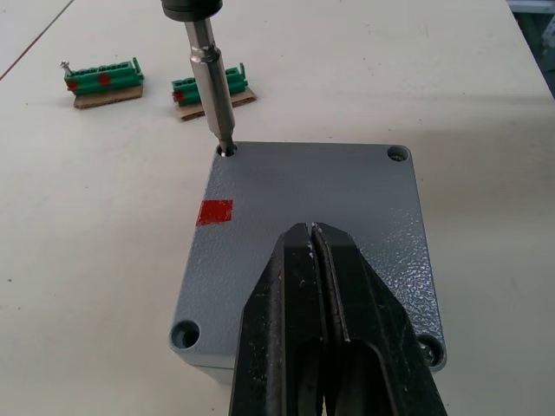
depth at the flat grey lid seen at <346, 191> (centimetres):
11.2
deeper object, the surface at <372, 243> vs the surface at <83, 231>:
surface at <83, 231>
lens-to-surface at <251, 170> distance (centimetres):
11.8
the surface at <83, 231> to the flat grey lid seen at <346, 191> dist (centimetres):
13.5
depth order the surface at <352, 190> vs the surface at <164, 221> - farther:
surface at <164, 221>
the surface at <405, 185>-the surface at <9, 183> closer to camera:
surface at <405, 185>
